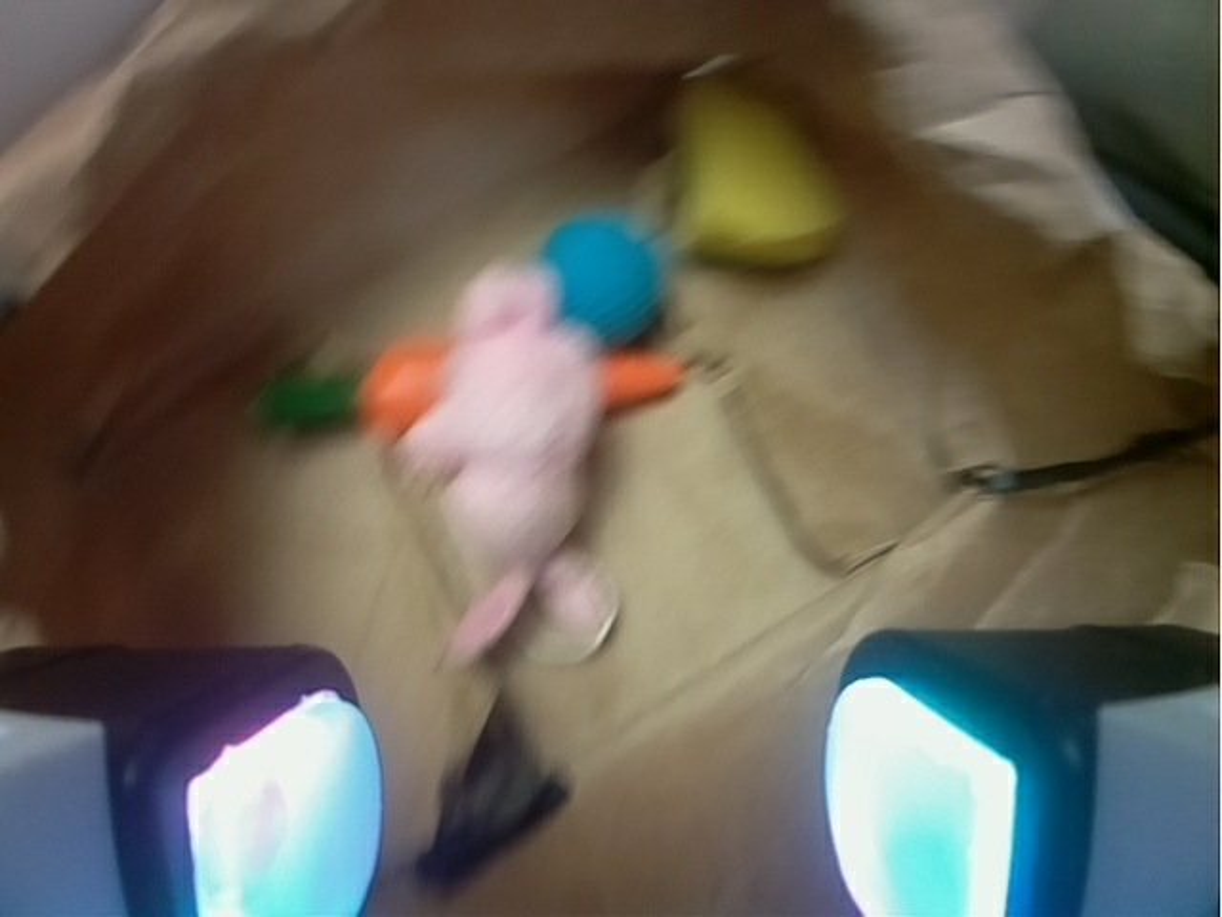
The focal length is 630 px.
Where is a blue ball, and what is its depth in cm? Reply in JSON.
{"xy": [602, 277], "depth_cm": 17.7}
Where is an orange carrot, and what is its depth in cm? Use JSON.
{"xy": [413, 383], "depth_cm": 18.2}
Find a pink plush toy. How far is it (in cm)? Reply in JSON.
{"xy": [512, 430], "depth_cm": 15.3}
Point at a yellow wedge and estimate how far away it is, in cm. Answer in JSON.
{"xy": [753, 182], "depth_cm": 18.1}
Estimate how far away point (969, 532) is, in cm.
17.5
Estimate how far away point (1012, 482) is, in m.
0.168
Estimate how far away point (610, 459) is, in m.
0.202
